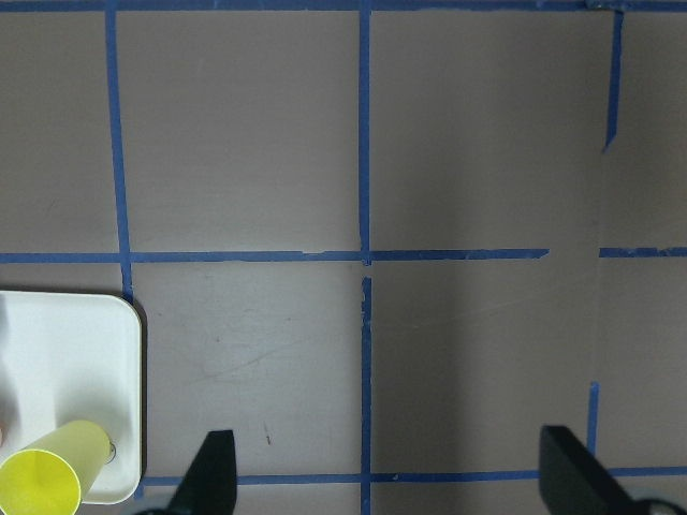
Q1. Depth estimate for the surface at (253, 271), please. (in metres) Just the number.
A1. 0.505

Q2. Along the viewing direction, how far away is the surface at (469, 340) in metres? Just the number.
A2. 0.518

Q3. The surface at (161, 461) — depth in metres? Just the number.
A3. 0.528

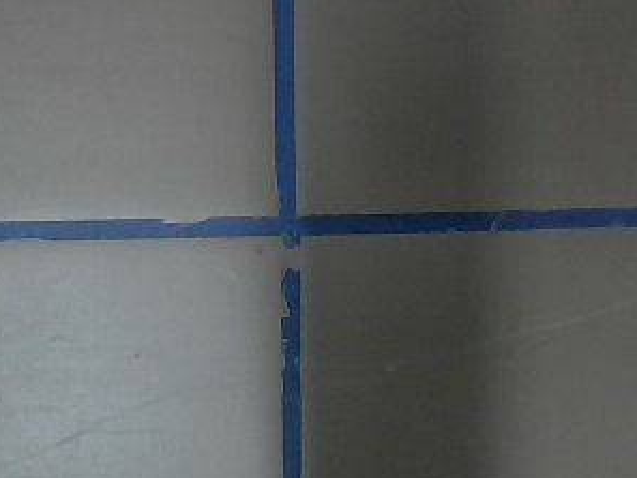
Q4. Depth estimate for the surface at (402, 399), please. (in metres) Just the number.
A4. 0.520

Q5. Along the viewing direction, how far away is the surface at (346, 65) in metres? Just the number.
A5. 0.495

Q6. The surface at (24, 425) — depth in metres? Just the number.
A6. 0.505

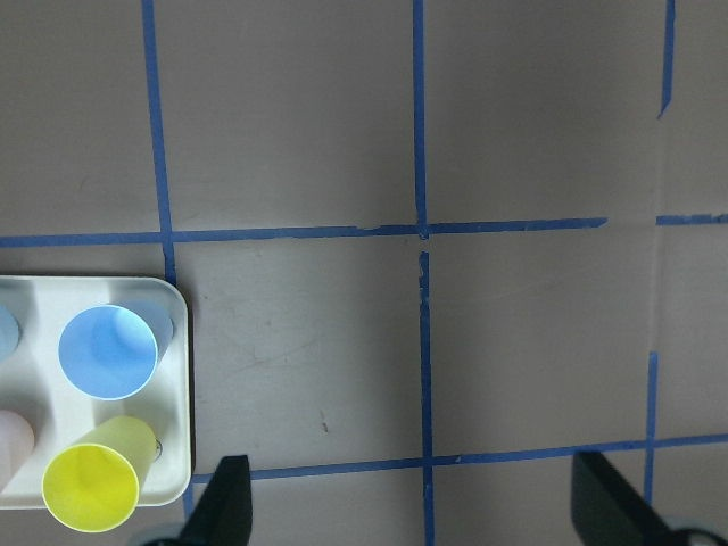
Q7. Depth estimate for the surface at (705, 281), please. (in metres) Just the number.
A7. 0.546

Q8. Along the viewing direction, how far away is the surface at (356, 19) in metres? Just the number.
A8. 0.480

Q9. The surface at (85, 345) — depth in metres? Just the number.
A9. 0.449

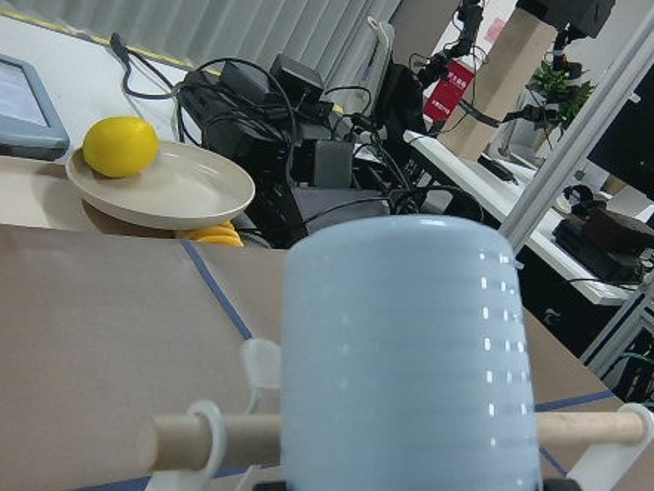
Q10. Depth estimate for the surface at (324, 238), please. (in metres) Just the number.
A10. 0.143

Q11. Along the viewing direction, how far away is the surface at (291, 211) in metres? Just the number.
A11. 0.813

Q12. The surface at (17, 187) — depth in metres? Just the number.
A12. 0.697

